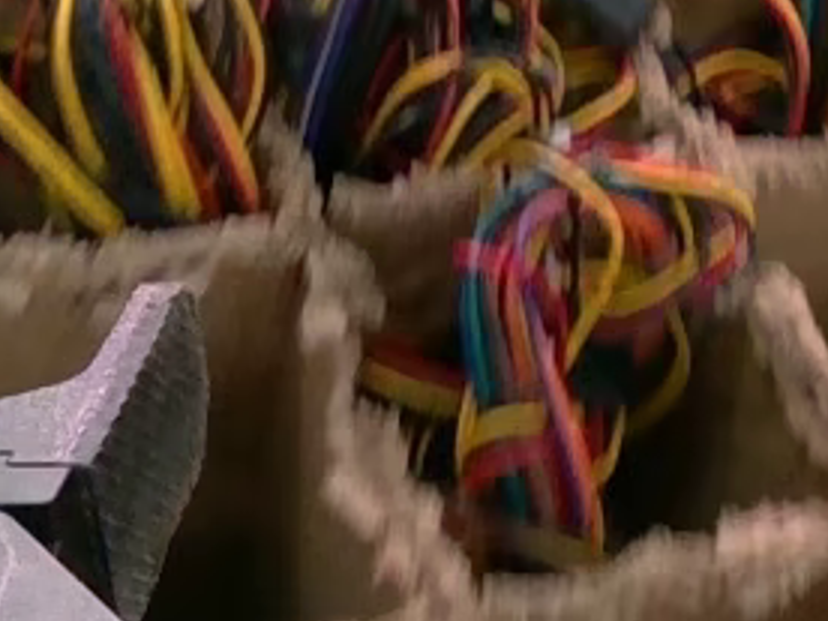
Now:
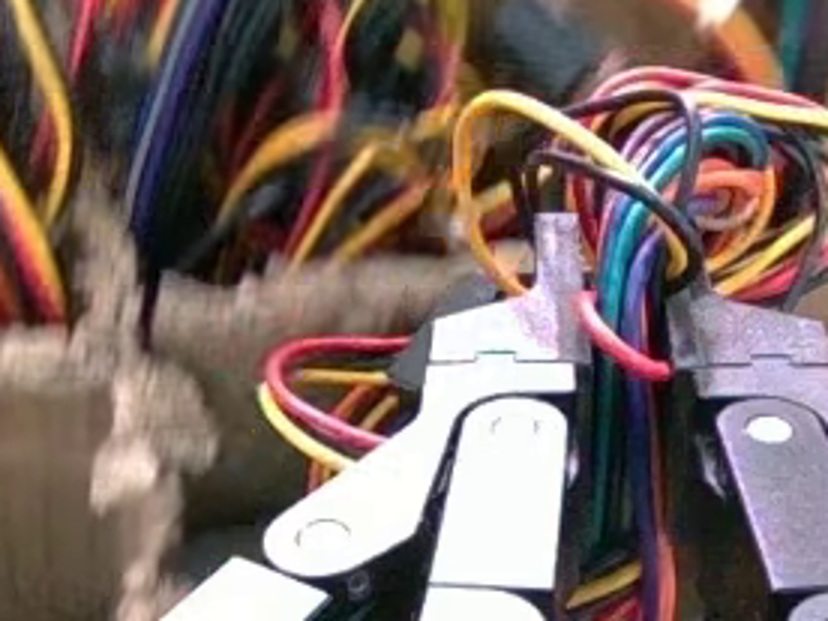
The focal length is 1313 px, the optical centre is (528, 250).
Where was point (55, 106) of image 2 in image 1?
[255, 48]
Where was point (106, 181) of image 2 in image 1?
[282, 106]
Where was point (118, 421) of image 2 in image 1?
[314, 286]
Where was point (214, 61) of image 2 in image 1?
[371, 10]
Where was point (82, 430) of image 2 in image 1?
[286, 292]
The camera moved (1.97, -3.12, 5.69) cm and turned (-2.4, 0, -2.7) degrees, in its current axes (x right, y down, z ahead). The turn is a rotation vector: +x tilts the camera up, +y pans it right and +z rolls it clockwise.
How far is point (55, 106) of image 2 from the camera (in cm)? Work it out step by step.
Match in image 1: (255, 48)
Lens distortion: small
Corrected for the turn = (255, 48) rotated by (2.4, 0, 2.7) degrees = (264, -21)
Disparity in x = 264 − 55 = 209 px
Pixels from centre = 264 − 528 = -264 px
Depth = (focal length × move right − pixels from centre × move ahead) ÷ disparity = (1313 × 1.97 − (-264) × 5.69) ÷ 209 = (2586.61 − (-1502.16)) ÷ 209 = 4088.77 ÷ 209 = 19.6 cm
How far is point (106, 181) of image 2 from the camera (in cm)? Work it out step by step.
Match in image 1: (282, 106)
Lens distortion: small
Corrected for the turn = (282, 106) rotated by (2.4, 0, 2.7) degrees = (289, 39)
Disparity in x = 289 − 106 = 183 px
Pixels from centre = 289 − 528 = -239 px
Depth = (focal length × move right − pixels from centre × move ahead) ÷ disparity = (1313 × 1.97 − (-239) × 5.69) ÷ 183 = (2586.61 − (-1359.91)) ÷ 183 = 3946.52 ÷ 183 = 21.6 cm
